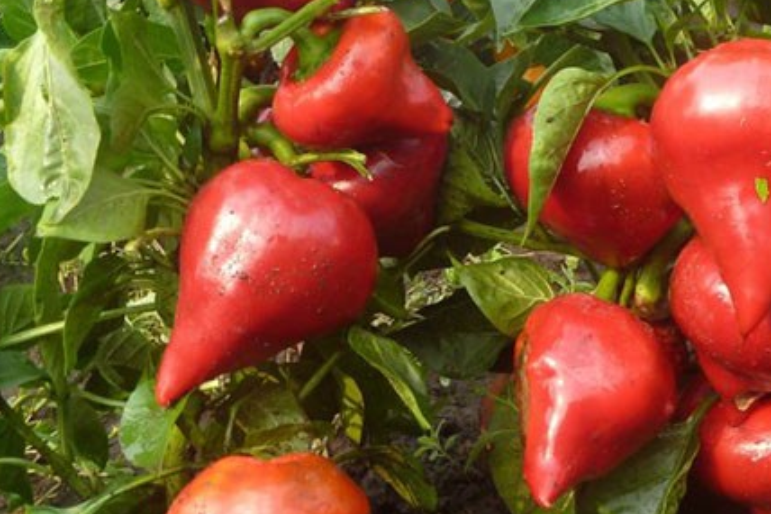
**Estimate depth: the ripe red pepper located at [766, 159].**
567 mm

